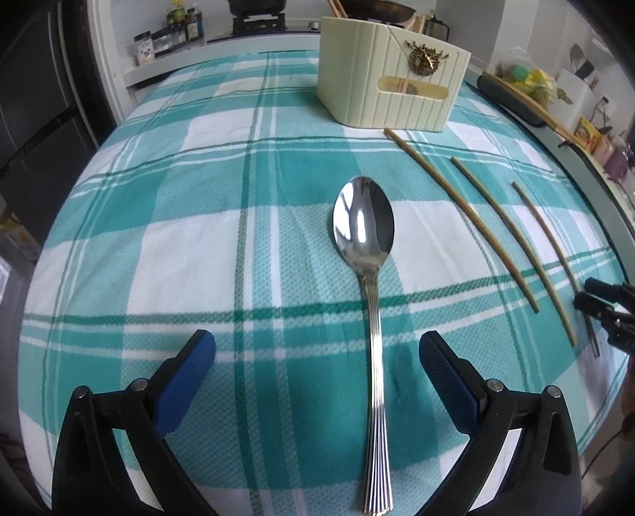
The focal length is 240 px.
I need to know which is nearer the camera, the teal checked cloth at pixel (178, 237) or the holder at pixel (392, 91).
the teal checked cloth

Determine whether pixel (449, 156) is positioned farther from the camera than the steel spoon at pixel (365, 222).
yes

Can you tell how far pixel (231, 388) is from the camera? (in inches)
4.1 inches

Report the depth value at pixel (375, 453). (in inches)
3.5 inches

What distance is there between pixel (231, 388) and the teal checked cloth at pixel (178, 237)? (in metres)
0.105 metres

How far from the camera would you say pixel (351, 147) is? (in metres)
0.212 metres

